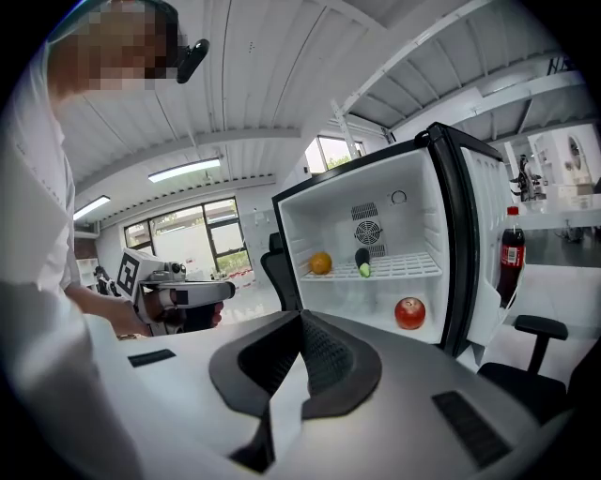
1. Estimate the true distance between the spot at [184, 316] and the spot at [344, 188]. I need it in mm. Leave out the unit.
432
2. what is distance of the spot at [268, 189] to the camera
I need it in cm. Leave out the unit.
366.9
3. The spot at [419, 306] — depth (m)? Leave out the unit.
0.268
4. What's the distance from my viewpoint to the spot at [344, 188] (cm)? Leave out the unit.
36.5
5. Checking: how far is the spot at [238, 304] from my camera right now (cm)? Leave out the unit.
242.0
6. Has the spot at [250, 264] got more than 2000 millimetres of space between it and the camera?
Yes.
